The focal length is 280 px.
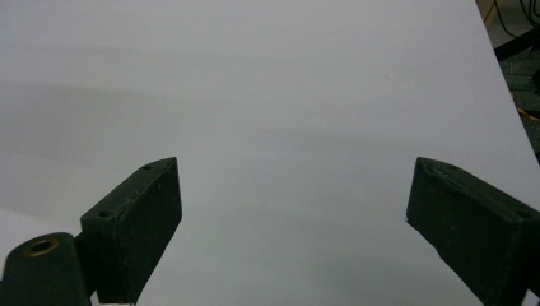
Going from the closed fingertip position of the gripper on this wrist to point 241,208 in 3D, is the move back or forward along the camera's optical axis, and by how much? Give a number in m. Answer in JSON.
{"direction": "forward", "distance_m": 0.048}

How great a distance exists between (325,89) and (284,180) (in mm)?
91

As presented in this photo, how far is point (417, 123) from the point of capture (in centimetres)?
18.7

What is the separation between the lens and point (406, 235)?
0.458 feet

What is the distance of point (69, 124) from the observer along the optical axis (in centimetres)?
22.8

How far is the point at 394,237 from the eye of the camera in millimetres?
139

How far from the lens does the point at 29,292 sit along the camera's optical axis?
4.7 cm

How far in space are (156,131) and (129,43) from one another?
0.16 m

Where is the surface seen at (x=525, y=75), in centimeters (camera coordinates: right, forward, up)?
(103.4, 111.3, 31.1)

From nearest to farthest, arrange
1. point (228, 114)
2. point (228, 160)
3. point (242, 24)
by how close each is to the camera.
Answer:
point (228, 160), point (228, 114), point (242, 24)

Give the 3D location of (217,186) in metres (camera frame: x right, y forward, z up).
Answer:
(-0.032, 0.172, -0.021)

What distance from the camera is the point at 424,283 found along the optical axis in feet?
0.41

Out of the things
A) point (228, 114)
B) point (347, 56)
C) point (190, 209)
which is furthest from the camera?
point (347, 56)

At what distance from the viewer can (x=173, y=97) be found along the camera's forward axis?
23.6 cm

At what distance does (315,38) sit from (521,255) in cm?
24.9

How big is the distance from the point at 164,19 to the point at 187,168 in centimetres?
24.3

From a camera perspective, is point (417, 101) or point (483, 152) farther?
point (417, 101)

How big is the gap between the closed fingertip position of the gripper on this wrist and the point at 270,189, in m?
0.06

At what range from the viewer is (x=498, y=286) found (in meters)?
0.07

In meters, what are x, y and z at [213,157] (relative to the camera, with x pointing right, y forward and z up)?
(-0.038, 0.188, -0.003)

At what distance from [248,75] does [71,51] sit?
223mm

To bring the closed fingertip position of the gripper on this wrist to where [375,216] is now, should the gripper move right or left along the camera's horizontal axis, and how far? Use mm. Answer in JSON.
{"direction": "right", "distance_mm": 48}

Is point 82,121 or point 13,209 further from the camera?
point 82,121

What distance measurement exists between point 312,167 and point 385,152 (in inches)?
1.86

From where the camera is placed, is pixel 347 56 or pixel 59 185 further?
pixel 347 56

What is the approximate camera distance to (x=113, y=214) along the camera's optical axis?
6.1 cm

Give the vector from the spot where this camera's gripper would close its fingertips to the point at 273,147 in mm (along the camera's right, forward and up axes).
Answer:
(-6, 75, 10)
